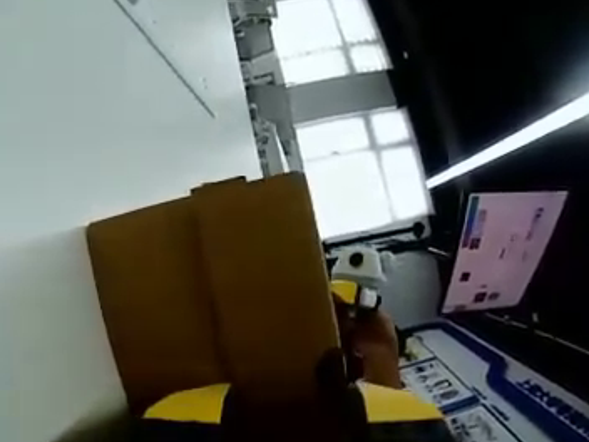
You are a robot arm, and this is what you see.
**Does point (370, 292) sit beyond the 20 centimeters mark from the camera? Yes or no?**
Yes

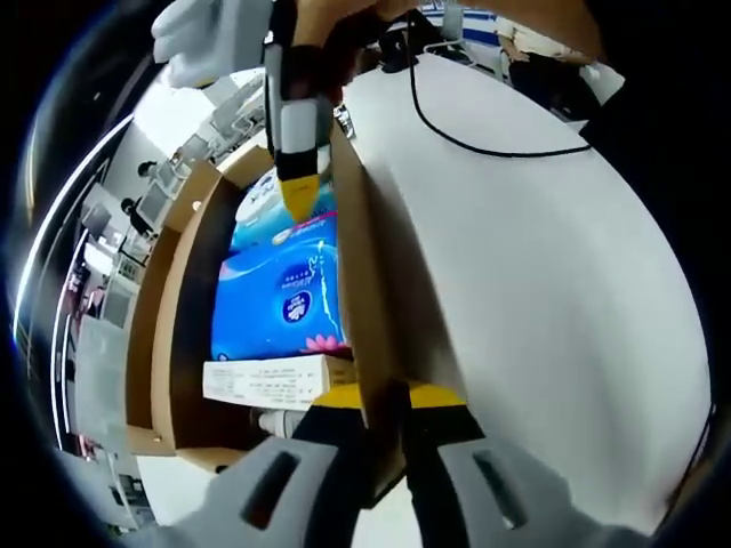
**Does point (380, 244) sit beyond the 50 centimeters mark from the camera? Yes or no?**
No

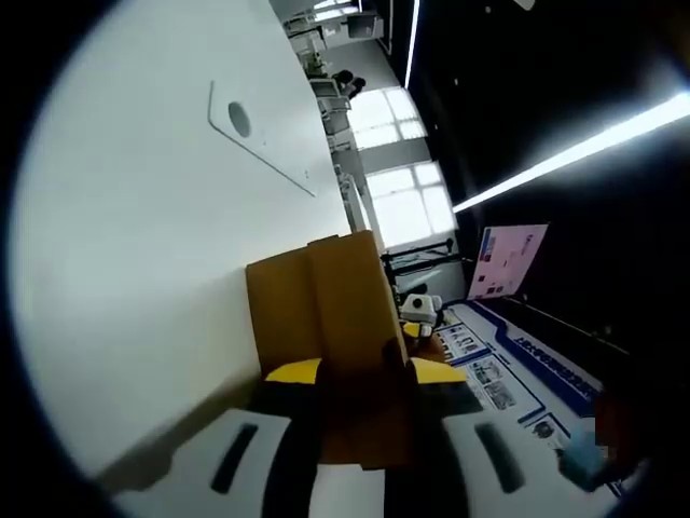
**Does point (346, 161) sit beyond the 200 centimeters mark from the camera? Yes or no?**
Yes

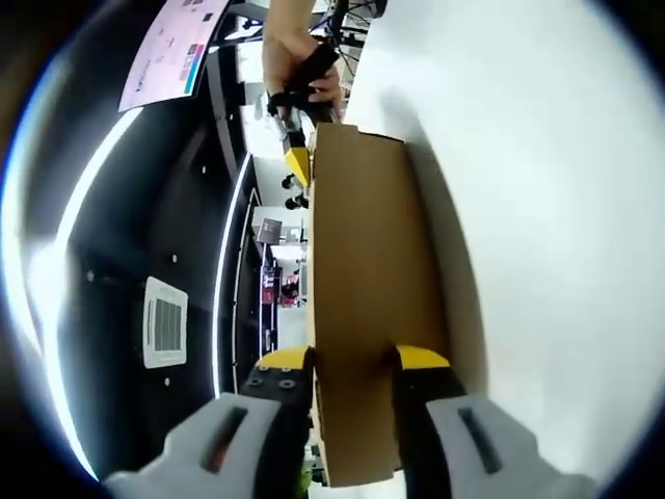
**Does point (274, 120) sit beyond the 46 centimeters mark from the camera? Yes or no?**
No

